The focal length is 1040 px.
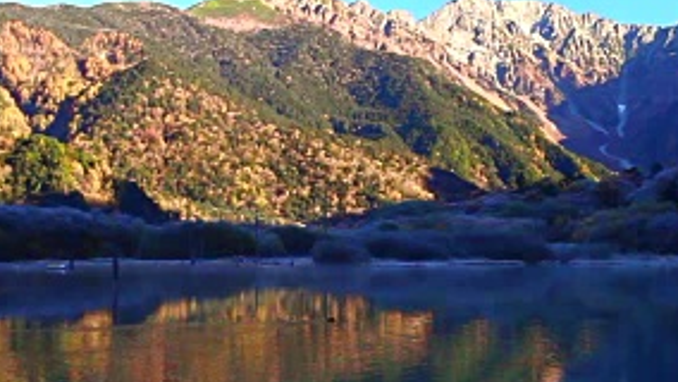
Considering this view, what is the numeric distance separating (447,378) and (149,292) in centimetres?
3873

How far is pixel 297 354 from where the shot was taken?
2549 centimetres

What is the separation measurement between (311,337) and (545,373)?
32.3ft

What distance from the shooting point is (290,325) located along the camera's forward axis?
34149 millimetres

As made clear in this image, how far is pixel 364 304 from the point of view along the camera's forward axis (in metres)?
45.5

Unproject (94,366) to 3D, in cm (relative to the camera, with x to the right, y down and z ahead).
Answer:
(-536, 389, 2345)

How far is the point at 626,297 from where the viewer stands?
49590 mm

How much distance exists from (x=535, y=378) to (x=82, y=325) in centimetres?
1844

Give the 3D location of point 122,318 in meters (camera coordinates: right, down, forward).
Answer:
(-7.61, 4.56, 37.73)

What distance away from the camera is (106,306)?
44.8m

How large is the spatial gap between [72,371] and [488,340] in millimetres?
11226

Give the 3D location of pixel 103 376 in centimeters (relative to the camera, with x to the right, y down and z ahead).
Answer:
(-479, 381, 2179)

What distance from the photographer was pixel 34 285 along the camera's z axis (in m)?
66.4

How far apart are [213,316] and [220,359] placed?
14465mm

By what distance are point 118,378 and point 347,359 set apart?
17.9 ft

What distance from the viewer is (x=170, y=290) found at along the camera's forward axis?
60.5 meters

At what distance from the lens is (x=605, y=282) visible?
6745cm

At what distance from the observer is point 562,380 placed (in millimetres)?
20291
